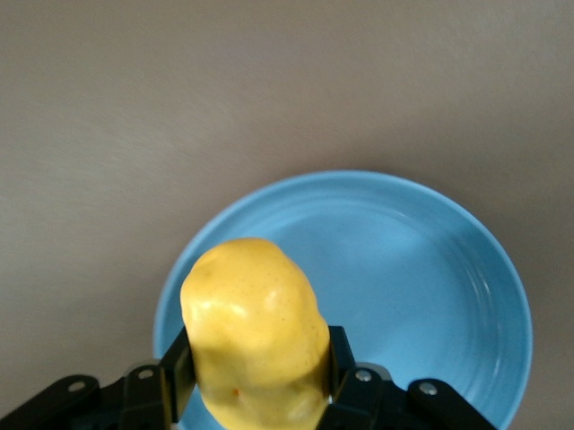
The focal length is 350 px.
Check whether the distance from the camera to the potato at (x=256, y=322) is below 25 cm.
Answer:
yes
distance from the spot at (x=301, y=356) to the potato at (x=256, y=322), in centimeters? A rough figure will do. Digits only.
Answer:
2
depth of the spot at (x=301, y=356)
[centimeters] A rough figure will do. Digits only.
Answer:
13
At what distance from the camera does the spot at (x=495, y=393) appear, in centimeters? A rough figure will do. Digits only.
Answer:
19
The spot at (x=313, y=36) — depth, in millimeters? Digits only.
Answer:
179
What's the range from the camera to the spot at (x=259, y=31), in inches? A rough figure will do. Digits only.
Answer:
7
